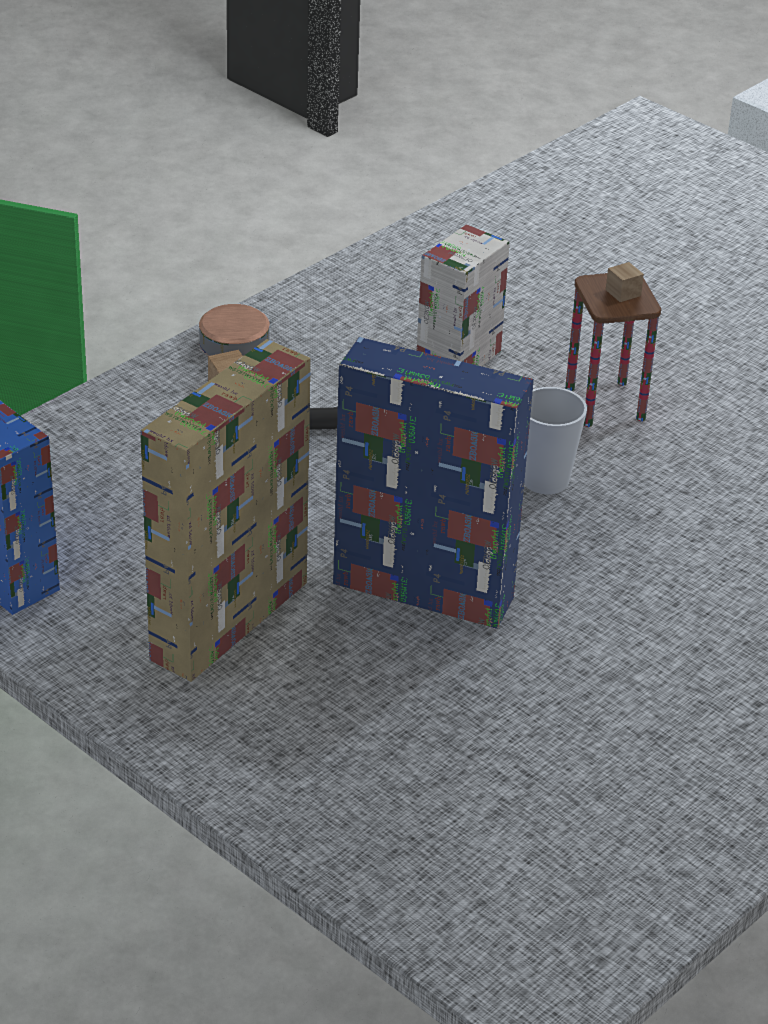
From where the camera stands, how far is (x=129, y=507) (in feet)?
8.187

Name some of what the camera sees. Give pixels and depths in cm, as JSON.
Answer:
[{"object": "box", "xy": [226, 507], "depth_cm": 219.9}]

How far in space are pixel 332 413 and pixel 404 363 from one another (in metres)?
0.384

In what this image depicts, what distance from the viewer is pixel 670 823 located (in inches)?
84.37

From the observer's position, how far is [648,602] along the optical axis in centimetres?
239.8

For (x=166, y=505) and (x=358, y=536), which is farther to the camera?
(x=358, y=536)

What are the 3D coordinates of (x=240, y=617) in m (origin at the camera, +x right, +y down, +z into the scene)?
(-0.147, 0.108, 2.309)

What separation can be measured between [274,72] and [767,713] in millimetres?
2901

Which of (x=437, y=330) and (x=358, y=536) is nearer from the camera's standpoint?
(x=358, y=536)

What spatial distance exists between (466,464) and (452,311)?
44.7 centimetres

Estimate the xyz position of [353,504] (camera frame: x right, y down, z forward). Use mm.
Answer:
(-31, -8, 2328)

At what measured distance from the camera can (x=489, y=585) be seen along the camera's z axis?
232.4 cm

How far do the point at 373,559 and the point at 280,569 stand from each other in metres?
0.099

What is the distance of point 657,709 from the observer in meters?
2.267

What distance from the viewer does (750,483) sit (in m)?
2.569

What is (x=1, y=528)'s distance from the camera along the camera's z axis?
2.280 m

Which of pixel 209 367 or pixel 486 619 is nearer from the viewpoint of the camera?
pixel 486 619

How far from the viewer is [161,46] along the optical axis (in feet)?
16.736
